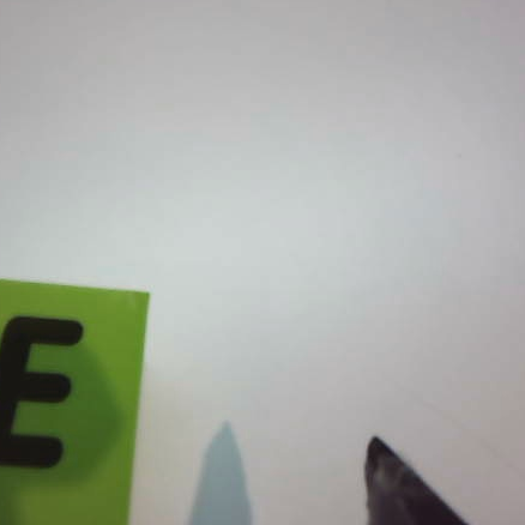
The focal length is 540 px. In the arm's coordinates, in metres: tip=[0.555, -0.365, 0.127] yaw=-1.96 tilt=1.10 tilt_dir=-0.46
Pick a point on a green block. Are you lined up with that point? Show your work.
Green block: at (58, 465)
Going straight down, the gripper lands at: (142, 476)
Error right in the picture ≈ -0.017 m
Error up in the picture ≈ 0.001 m
Picture right, in the arm's axes = (cos(yaw), sin(yaw)) = (cos(-1.96), sin(-1.96)) = (-0.379, -0.925)
Picture up, in the arm's axes = (-sin(yaw), cos(yaw)) = (0.925, -0.379)
Move = error right × picture right + error up × picture up = -0.017 × (-0.379, -0.925) + 0.001 × (0.925, -0.379) = (0.007, 0.015) m
New position = tip + move = (0.555, -0.365) + (0.007, 0.015) = (0.562, -0.350) m
Length of the move = √(0.007² + 0.015²) = 0.017 m
Lined up (within 0.02 m)? 0.017 < 0.02, so yes
